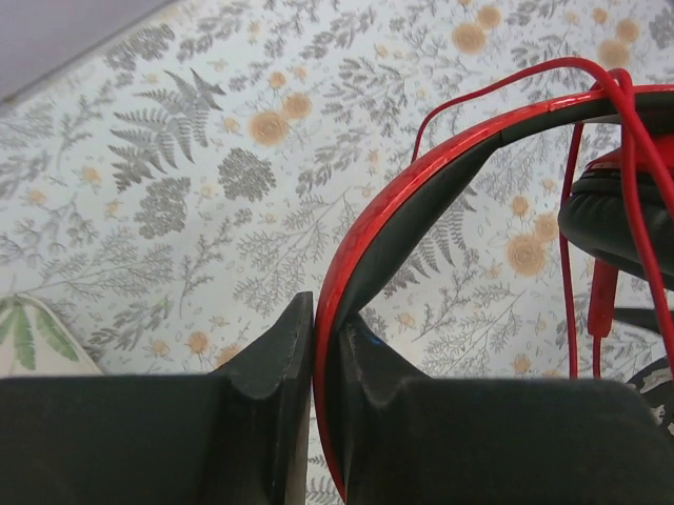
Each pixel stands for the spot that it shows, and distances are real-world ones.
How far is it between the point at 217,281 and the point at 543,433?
1.353ft

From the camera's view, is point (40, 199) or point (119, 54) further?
point (119, 54)

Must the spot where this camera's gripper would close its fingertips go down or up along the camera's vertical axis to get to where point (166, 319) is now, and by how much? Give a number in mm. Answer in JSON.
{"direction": "down", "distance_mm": 45}

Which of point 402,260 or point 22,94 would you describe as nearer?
point 402,260

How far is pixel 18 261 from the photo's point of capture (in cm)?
41.0

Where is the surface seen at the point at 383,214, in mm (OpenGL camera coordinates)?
(14, 11, -108)

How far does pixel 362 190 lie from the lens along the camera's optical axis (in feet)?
1.47

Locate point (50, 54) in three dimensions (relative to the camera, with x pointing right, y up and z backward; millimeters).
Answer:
(-300, 218, -440)

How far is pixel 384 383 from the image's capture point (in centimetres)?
7.4

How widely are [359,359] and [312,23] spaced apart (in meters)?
0.48

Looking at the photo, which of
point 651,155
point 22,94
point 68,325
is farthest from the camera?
point 22,94

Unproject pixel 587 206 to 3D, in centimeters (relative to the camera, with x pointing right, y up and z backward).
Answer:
(8.5, 1.6, -13.5)

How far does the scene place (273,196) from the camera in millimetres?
440

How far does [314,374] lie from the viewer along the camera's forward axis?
4.46 inches

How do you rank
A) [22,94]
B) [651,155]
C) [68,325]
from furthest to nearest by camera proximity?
1. [22,94]
2. [68,325]
3. [651,155]

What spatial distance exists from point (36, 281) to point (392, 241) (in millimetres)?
430

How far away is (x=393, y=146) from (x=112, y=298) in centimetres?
33.6

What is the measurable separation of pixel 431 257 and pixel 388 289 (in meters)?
0.06

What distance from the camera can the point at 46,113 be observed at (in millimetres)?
435

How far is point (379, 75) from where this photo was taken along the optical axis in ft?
1.54

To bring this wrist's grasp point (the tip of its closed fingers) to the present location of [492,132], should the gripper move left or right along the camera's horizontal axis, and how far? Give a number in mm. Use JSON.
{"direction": "right", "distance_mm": 45}

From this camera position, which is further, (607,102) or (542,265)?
(542,265)

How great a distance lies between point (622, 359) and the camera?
1.453 ft

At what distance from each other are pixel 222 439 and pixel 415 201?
82mm

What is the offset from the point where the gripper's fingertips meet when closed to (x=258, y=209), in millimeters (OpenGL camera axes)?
(-73, 67, -287)

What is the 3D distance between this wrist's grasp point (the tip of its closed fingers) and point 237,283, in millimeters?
289

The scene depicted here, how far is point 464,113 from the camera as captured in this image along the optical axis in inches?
18.57
